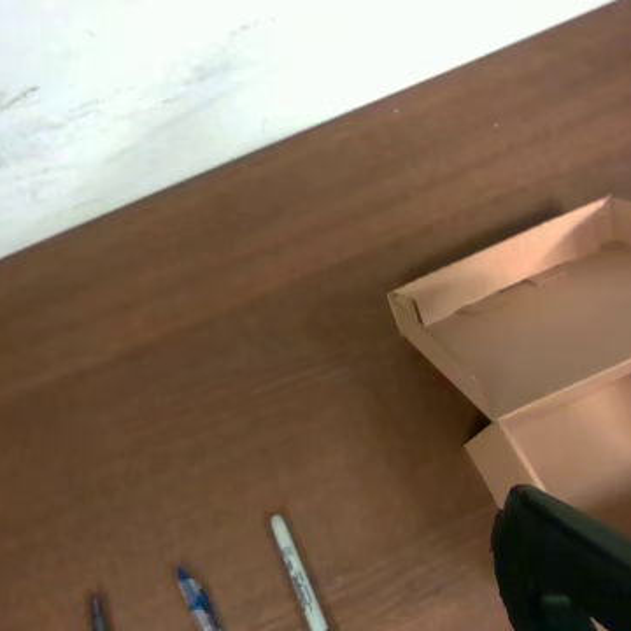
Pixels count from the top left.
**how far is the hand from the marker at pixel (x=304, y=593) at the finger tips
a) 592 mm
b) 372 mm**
b

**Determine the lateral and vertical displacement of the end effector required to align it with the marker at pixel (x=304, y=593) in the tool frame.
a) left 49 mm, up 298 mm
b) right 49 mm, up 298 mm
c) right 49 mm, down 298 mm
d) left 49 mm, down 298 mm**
c

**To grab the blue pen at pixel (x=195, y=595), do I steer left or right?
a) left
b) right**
a

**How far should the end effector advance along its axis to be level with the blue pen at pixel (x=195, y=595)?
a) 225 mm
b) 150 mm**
a

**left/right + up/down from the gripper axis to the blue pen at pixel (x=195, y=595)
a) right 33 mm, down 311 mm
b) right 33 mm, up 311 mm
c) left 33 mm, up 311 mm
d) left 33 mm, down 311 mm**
d

